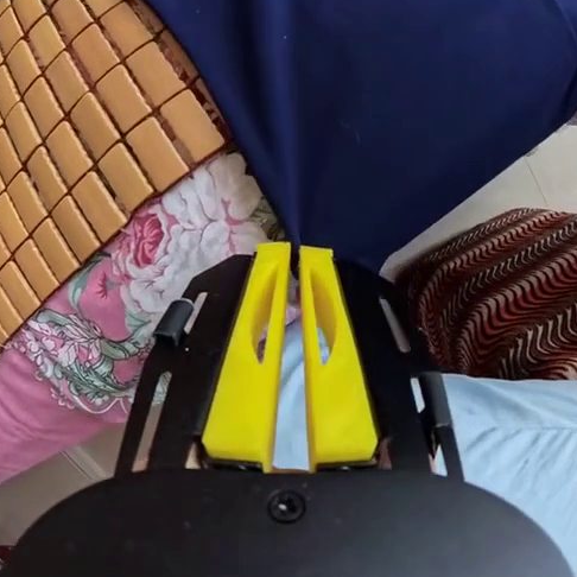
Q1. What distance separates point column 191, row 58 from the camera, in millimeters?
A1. Close to 150 millimeters.

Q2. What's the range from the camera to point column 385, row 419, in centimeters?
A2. I'd estimate 6.8 centimeters.

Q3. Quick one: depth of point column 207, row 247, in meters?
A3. I'd say 0.185 meters.

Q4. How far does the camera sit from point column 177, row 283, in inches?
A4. It's roughly 7.6 inches from the lens.

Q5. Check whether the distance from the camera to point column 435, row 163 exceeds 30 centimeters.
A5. no

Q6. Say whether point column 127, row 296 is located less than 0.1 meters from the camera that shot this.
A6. no

